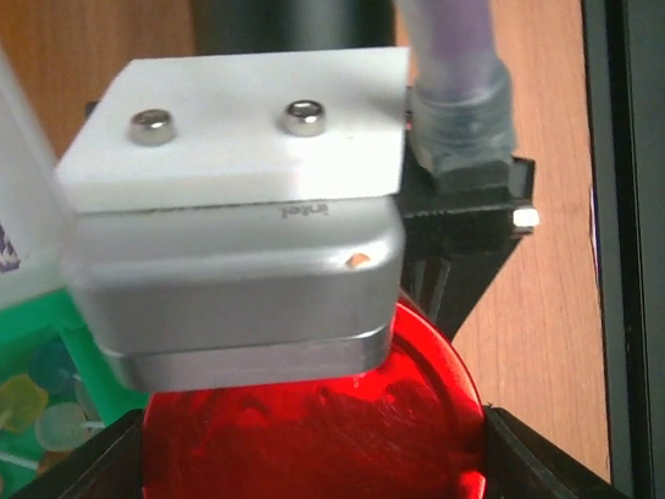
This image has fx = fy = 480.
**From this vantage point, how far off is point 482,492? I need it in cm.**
8.5 centimetres.

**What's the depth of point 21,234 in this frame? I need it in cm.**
16.2 centimetres.

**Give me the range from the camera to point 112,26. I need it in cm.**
21.1 centimetres.

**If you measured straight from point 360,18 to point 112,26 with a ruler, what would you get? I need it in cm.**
14.8 centimetres.

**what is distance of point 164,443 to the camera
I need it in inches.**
3.2 inches.

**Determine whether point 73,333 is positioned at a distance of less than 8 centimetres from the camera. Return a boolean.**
False

